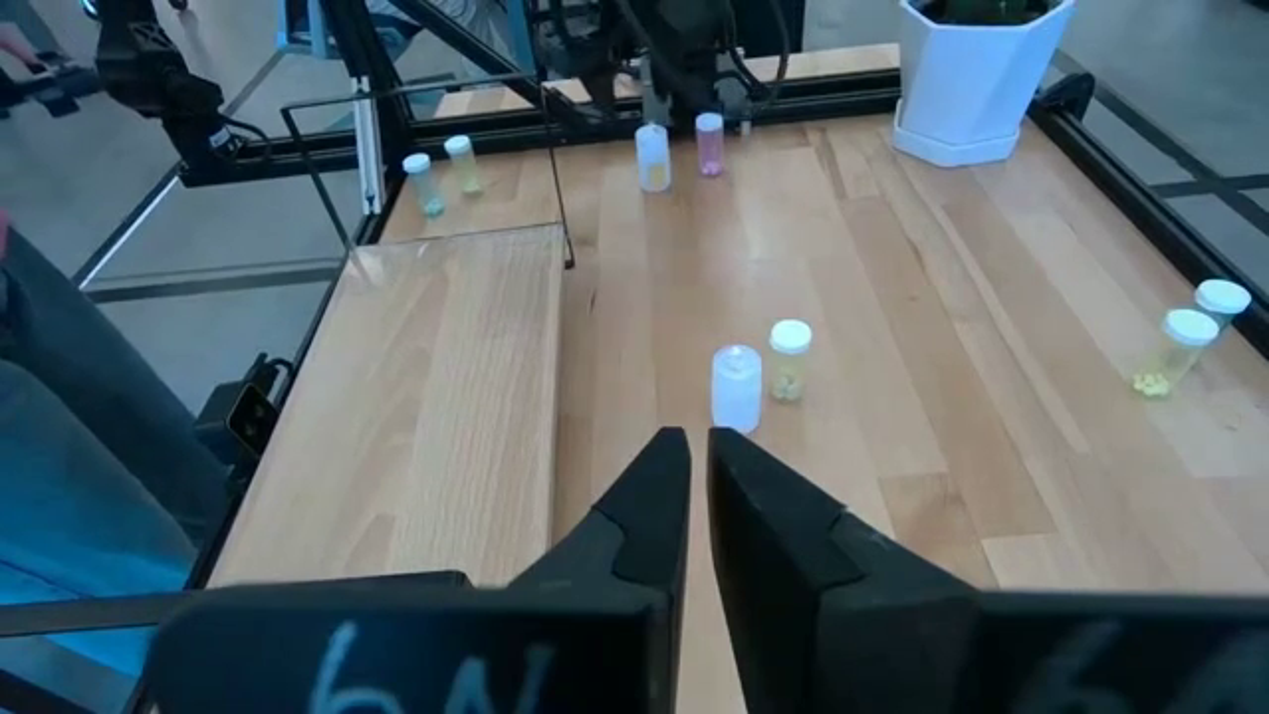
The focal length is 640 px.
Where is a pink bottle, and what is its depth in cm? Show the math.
Position in the image: (706, 119)
Edges: (709, 114), (709, 175)
Span in pixels = 175 - 114 = 61 px
Actual span ~ 6.3 cm
Depth = focal length * actual span / span in pixels = 640 * 6.3 / 61 = 66.1 cm
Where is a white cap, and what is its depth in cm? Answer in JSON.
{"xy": [790, 334], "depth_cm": 43.1}
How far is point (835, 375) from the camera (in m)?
0.482
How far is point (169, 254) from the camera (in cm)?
233.0
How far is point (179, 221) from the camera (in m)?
2.494
